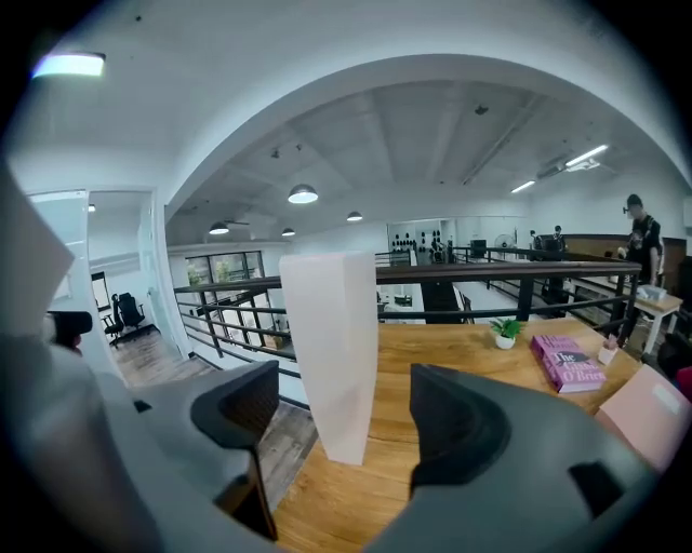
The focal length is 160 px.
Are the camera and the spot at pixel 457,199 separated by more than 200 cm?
Yes.
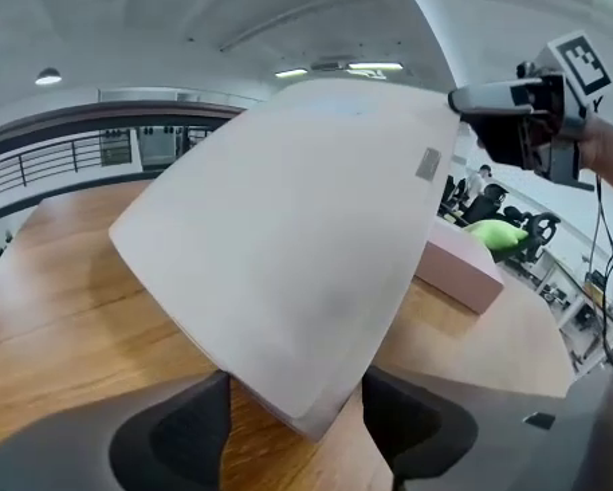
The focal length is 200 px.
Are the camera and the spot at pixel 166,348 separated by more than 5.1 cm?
Yes.
